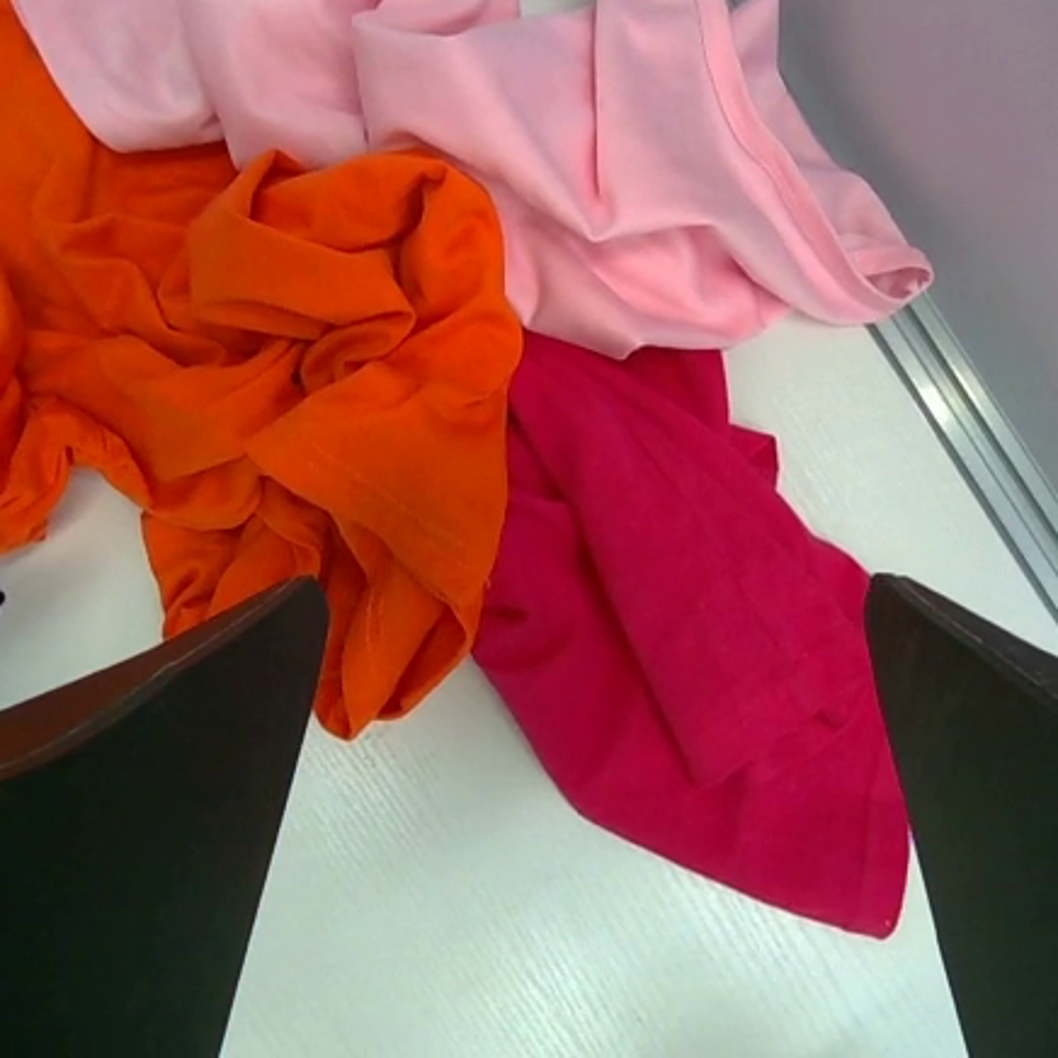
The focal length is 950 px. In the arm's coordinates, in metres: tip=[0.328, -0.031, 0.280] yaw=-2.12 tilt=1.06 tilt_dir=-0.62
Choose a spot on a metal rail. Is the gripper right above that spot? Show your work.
Metal rail: at (1010, 501)
Where the gripper would land: (527, 635)
Error right in the image: about 0.241 m
Error up in the image: about 0.068 m
Image right, in the arm's axes = (cos(yaw), sin(yaw)) = (cos(-2.12), sin(-2.12)) = (-0.522, -0.853)
Image up, in the arm's axes = (-sin(yaw), cos(yaw)) = (0.853, -0.522)
Move = error right * image right + error up * image up = 0.241 * (-0.522, -0.853) + 0.068 * (0.853, -0.522) = (-0.068, -0.241) m
New position = tip + move = (0.328, -0.031) + (-0.068, -0.241) = (0.260, -0.272) m
Distance to move = sqrt((-0.068)^2 + (-0.241)^2) = 0.250 m
Lined up (within 0.02 m)? 0.250 >= 0.02, so no
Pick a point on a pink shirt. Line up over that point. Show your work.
Pink shirt: at (549, 112)
Where the gripper would land: (527, 635)
Error right in the image: about 0.004 m
Error up in the image: about 0.193 m
Image right, in the arm's axes = (cos(yaw), sin(yaw)) = (cos(-2.12), sin(-2.12)) = (-0.522, -0.853)
Image up, in the arm's axes = (-sin(yaw), cos(yaw)) = (0.853, -0.522)
Move = error right * image right + error up * image up = 0.004 * (-0.522, -0.853) + 0.193 * (0.853, -0.522) = (0.163, -0.104) m
New position = tip + move = (0.328, -0.031) + (0.163, -0.104) = (0.491, -0.135) m
Distance to move = sqrt(0.163^2 + (-0.104)^2) = 0.193 m
Already lined up (within 0.02 m)? 0.193 >= 0.02, so no
